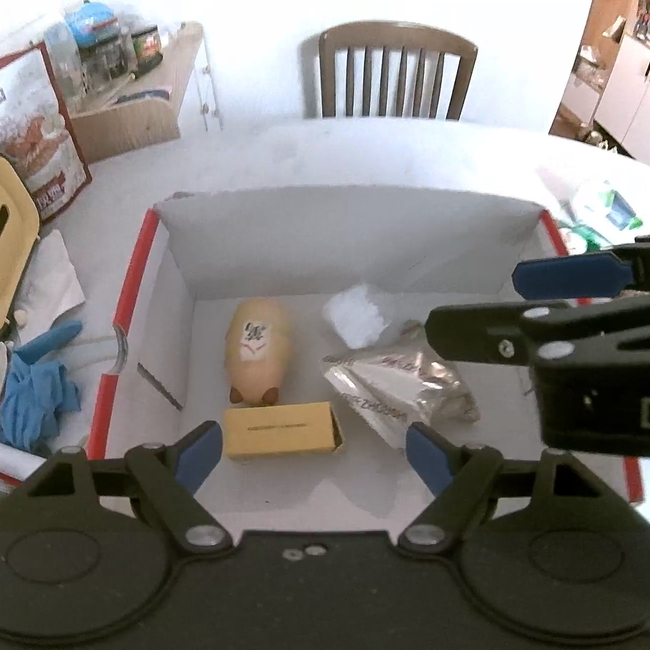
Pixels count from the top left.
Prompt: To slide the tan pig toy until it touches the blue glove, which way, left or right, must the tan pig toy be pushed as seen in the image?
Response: left

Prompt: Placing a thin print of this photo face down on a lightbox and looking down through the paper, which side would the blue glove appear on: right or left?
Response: right

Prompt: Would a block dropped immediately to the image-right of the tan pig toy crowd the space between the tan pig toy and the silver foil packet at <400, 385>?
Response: yes

